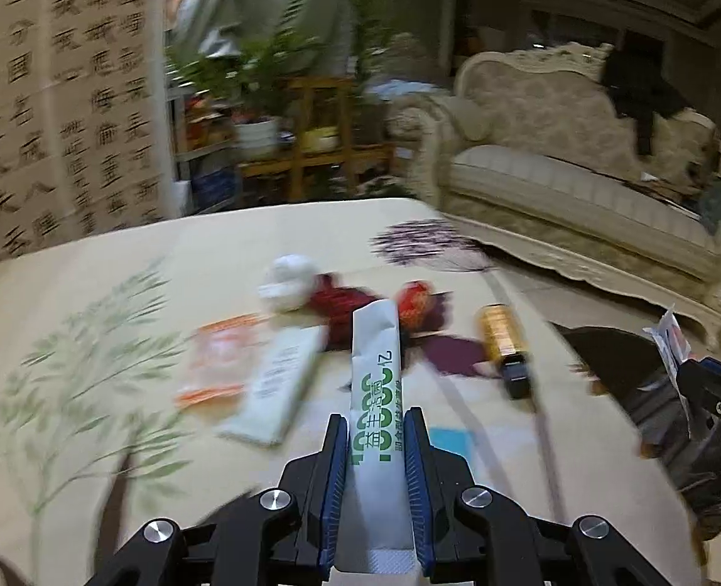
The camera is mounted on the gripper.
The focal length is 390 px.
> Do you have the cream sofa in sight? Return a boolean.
True
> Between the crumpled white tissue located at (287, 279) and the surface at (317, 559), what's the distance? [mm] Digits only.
233
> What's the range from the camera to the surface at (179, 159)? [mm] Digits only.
1199
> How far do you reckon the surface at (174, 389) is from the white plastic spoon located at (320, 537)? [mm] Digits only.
No white plastic spoon in this image
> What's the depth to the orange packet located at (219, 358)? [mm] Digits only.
218
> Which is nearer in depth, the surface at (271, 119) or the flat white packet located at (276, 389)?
flat white packet located at (276, 389)
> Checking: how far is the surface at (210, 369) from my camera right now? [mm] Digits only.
215
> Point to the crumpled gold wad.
Not in the image
